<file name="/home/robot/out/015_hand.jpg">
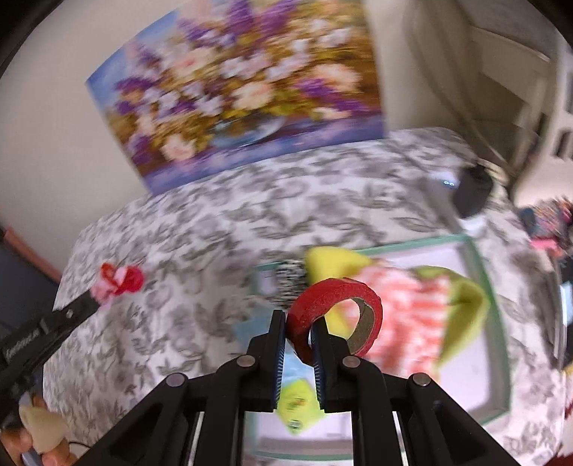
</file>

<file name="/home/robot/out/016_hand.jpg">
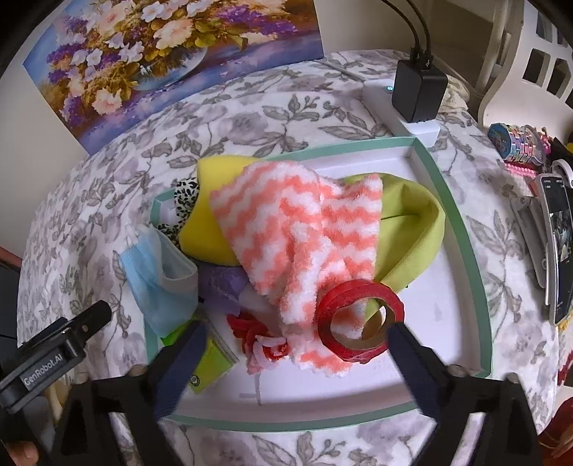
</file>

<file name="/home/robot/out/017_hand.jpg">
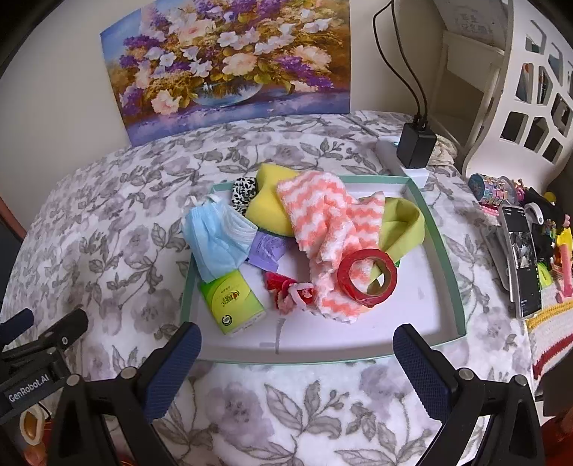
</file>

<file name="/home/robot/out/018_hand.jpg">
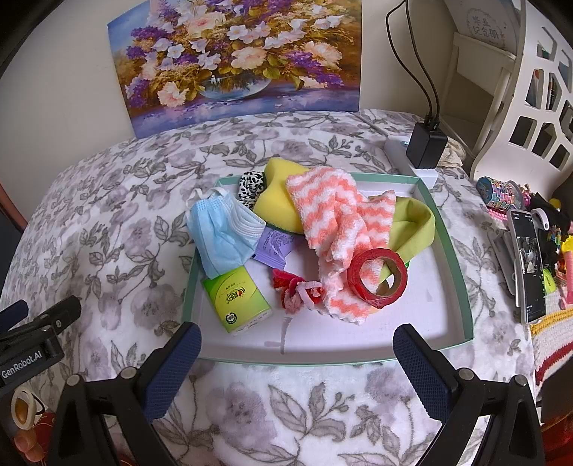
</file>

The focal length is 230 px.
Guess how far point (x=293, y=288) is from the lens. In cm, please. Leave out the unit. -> 21.2
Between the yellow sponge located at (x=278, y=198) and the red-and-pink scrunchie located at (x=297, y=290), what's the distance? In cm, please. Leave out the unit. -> 9.2
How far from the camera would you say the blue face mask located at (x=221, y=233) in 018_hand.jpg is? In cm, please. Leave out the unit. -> 22.3
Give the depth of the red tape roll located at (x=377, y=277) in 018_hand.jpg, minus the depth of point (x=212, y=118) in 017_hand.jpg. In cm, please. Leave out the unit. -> -30.0
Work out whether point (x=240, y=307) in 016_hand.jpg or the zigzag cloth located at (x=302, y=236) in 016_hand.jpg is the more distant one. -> point (x=240, y=307) in 016_hand.jpg
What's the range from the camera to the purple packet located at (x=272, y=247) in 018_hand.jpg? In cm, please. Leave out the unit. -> 23.3
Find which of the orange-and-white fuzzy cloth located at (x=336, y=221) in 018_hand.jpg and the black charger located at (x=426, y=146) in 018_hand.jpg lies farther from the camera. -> black charger
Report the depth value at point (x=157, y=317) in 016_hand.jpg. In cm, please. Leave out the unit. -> 15.5
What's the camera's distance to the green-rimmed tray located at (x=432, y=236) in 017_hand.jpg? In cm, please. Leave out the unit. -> 25.0
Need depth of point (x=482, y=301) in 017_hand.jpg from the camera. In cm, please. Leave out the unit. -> 20.7
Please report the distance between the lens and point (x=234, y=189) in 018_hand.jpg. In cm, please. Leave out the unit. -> 32.5
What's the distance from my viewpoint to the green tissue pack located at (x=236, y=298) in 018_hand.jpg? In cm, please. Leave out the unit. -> 20.9
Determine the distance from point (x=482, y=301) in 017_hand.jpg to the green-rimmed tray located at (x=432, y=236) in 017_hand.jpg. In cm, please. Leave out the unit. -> 11.3
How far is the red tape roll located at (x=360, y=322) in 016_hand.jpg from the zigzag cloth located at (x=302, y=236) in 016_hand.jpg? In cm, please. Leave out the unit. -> 6.9
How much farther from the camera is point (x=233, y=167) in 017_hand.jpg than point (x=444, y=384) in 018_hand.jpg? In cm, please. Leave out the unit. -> 33.8
